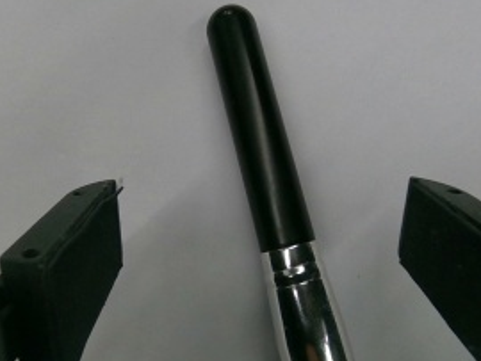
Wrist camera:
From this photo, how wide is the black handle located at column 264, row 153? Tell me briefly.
The black handle located at column 264, row 153 measures 1.5 centimeters across.
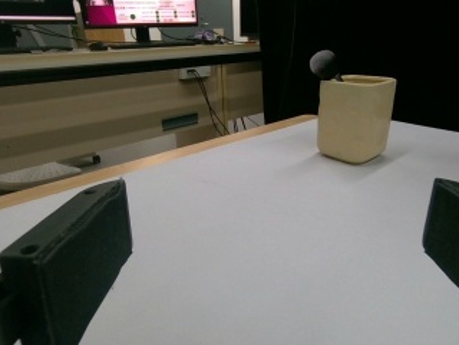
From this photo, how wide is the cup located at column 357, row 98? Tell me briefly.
The cup located at column 357, row 98 measures 9.5 centimeters across.
